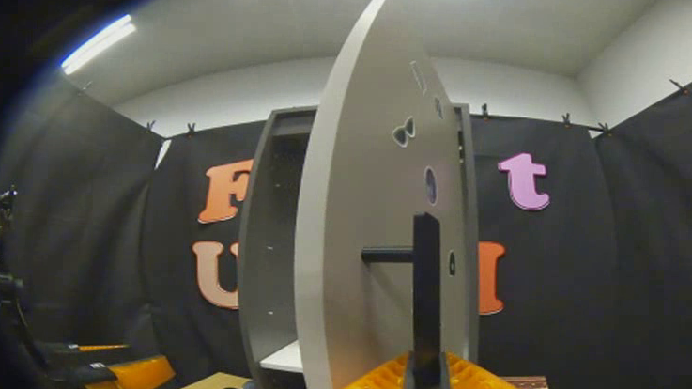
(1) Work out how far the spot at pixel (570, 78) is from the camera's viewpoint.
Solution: Looks like 2120 mm.
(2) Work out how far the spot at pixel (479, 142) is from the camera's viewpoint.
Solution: Looks like 1066 mm.
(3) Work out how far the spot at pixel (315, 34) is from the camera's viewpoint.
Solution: Looks like 2158 mm.
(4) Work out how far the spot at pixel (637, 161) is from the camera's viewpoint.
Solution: Looks like 724 mm.
